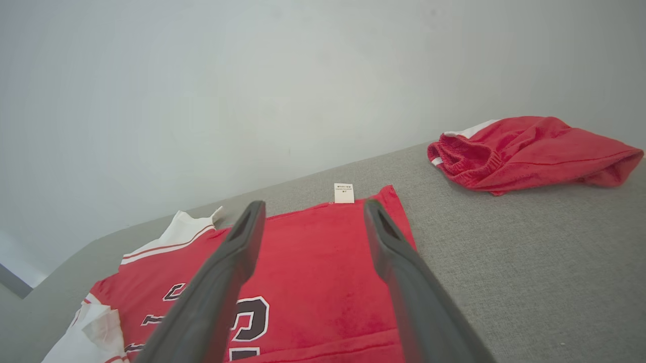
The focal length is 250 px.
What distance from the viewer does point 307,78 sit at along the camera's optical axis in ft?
1.771

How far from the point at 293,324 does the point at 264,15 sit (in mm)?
561

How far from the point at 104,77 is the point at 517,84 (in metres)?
0.940

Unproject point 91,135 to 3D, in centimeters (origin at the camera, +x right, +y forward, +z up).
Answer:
(-61.5, 63.0, 17.0)

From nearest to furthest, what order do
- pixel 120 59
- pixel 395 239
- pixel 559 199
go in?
1. pixel 395 239
2. pixel 559 199
3. pixel 120 59

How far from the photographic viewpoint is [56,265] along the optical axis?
2.983 feet

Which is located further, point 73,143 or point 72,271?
point 73,143

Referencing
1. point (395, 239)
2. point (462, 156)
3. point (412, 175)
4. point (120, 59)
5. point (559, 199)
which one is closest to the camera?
point (395, 239)

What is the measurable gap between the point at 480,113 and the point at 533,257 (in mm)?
467

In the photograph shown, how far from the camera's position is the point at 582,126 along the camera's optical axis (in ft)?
1.798

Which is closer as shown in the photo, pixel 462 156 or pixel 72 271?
pixel 462 156

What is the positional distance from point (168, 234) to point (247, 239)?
0.387m

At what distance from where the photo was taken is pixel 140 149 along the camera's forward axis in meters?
0.642

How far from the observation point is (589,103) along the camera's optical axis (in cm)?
52.4

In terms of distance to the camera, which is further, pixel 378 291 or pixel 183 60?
pixel 183 60

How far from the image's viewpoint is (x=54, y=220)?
2.594 feet

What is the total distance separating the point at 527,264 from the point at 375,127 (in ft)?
1.472

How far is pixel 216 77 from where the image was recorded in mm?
548

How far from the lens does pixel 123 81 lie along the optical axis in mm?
561

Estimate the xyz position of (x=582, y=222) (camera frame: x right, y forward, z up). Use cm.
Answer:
(23.6, 21.3, -2.1)

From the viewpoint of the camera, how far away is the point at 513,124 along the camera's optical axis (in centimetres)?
31.7

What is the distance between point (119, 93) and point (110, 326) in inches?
22.35

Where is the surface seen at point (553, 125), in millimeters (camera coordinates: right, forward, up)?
(291, 299, 94)
